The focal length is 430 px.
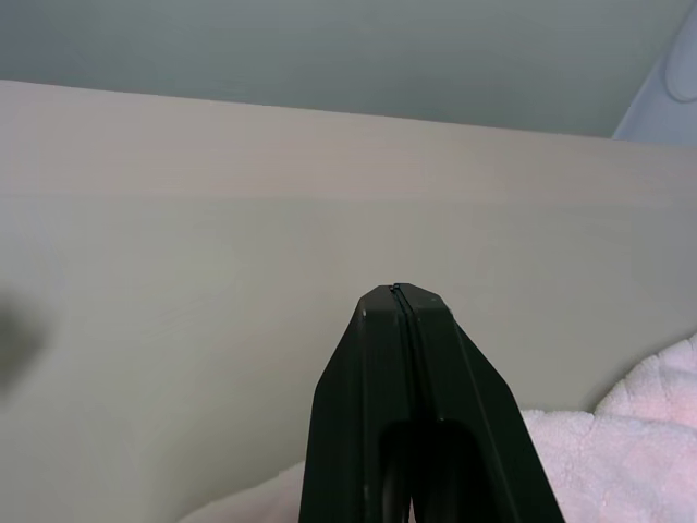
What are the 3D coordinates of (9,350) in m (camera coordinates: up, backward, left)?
(-0.033, -0.159, 0.127)

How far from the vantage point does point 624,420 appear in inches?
6.86

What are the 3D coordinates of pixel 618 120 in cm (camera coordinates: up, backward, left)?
(27.6, -81.9, -52.0)

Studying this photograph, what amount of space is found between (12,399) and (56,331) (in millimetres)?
32

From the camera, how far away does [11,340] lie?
162mm

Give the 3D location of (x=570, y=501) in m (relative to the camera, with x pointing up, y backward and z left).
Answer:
(-0.081, -0.144, -0.075)

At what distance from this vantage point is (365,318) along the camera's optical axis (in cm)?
7.2

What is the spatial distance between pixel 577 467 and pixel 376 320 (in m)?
0.132

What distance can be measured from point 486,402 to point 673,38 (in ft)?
3.167

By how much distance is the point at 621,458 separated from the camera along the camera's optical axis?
0.161 meters

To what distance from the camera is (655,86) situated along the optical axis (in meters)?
0.805

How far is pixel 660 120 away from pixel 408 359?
98.7 cm

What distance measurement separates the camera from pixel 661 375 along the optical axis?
201 millimetres

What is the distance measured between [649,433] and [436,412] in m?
0.163

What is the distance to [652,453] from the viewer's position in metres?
0.164

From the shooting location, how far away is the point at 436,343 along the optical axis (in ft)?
0.225

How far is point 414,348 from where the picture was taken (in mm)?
69
